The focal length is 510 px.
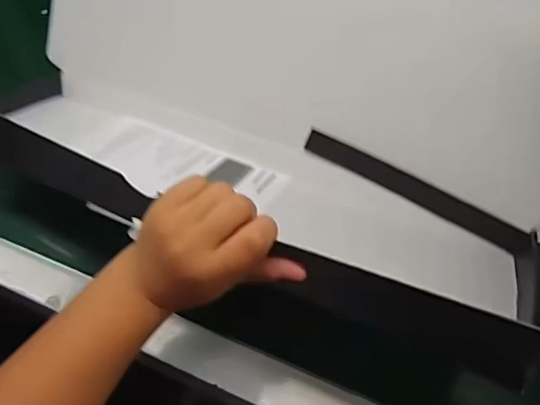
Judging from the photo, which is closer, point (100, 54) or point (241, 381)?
point (241, 381)

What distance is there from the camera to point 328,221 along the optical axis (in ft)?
1.639

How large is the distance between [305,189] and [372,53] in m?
0.144

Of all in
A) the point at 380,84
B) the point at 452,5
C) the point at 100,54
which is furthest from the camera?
the point at 100,54

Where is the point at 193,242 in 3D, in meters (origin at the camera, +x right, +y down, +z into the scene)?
(-0.047, 0.023, 0.299)

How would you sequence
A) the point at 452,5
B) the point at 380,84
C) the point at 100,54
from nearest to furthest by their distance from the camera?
the point at 452,5
the point at 380,84
the point at 100,54

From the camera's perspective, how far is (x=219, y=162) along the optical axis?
522 millimetres

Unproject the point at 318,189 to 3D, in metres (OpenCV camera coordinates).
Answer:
(0.043, -0.014, 0.502)

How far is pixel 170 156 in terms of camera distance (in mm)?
513

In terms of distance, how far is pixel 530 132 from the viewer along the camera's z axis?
1.482 ft

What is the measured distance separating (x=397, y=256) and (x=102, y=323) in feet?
0.913

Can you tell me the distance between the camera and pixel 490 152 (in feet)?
1.545

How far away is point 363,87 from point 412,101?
0.047m

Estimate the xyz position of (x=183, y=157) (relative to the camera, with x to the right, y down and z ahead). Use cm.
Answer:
(-9.1, -4.7, 51.7)

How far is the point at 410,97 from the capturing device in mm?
495

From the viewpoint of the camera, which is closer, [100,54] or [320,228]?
[320,228]

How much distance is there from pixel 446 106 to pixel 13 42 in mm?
711

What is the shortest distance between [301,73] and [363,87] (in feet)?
0.209

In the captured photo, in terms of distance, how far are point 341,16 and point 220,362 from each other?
345 millimetres

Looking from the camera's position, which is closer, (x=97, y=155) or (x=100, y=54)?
(x=97, y=155)

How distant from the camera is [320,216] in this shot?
500 mm

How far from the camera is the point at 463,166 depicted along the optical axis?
1.587 ft

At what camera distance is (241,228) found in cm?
30.0
